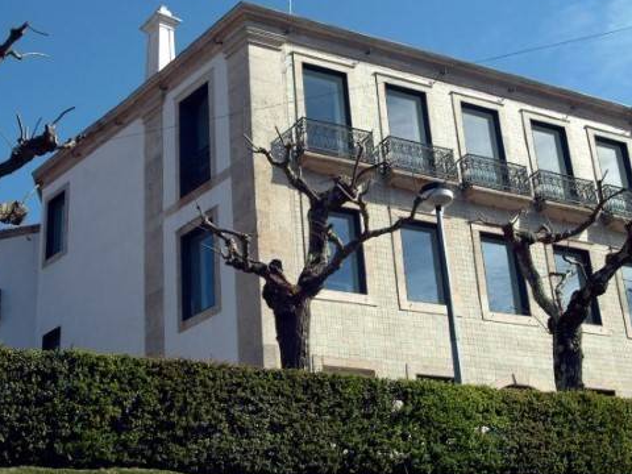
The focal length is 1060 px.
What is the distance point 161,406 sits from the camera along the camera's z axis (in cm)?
1532

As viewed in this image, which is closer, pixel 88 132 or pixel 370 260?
pixel 370 260

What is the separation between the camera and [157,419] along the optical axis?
15250 mm

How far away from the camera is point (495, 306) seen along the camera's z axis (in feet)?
85.7

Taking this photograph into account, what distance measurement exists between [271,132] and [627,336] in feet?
36.0

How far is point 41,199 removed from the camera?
32.8 meters

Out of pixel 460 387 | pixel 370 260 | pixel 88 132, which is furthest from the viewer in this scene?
pixel 88 132

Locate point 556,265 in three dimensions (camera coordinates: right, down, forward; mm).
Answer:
(6286, 740, 27809)

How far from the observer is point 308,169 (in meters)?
24.4

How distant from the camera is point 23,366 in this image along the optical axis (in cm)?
1463

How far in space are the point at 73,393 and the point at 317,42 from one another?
14.1m

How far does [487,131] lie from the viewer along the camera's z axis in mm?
28777

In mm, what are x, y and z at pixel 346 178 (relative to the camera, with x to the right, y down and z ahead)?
(707, -1339, 24274)

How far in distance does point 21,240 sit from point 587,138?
1762 cm

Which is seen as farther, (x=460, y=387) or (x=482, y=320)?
(x=482, y=320)

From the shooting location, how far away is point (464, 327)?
24960mm

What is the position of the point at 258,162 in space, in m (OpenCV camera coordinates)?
(-1.29, -1.68, 23.95)

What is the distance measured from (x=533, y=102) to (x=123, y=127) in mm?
11595

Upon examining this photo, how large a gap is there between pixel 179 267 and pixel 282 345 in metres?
7.64

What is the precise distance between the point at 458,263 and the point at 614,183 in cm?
751

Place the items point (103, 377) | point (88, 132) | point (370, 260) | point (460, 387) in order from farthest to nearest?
1. point (88, 132)
2. point (370, 260)
3. point (460, 387)
4. point (103, 377)

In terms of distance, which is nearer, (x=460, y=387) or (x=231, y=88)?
(x=460, y=387)

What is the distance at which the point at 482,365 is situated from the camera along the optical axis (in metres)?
24.9
